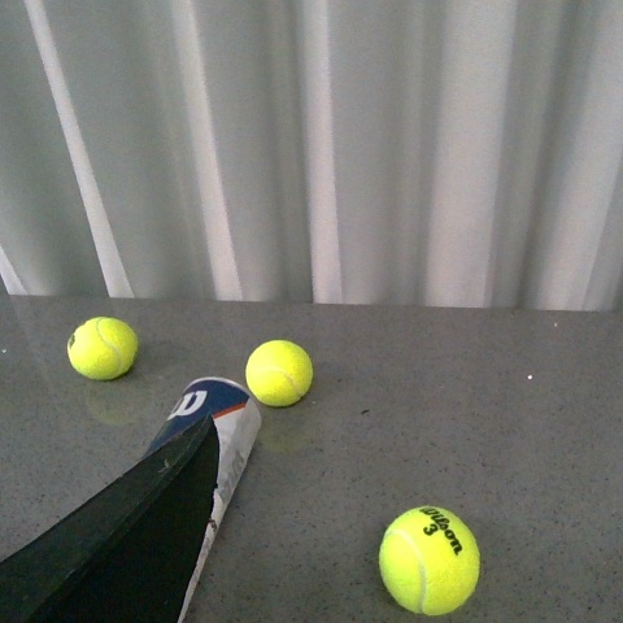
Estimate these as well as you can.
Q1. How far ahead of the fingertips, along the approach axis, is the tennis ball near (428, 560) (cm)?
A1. The tennis ball near (428, 560) is 12.5 cm ahead.

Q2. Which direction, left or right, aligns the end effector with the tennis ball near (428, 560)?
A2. Easy: right.

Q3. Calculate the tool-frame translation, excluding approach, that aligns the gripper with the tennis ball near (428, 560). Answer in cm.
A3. It's 2.0 cm right and 21.9 cm down.

